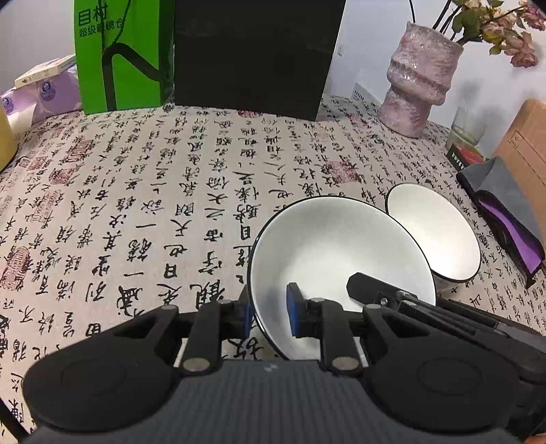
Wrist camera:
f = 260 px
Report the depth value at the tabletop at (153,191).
0.258 meters
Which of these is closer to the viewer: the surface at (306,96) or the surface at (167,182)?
the surface at (167,182)
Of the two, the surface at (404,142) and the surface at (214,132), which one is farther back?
the surface at (404,142)
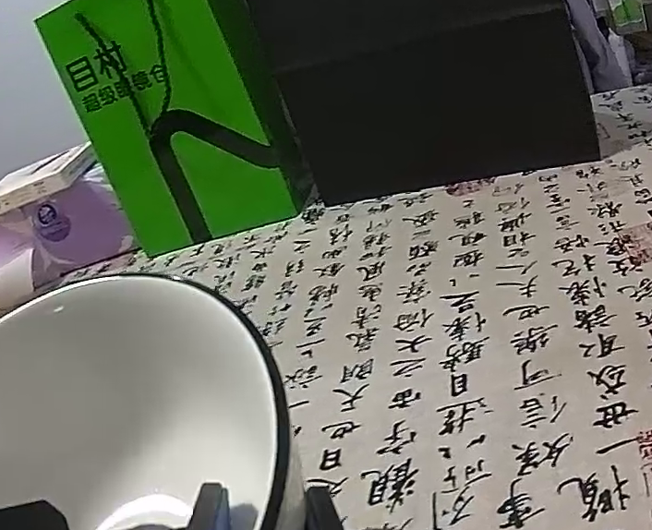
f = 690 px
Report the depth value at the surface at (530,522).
0.261 meters
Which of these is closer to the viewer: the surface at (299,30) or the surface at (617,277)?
the surface at (617,277)
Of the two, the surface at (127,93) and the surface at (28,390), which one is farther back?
the surface at (127,93)
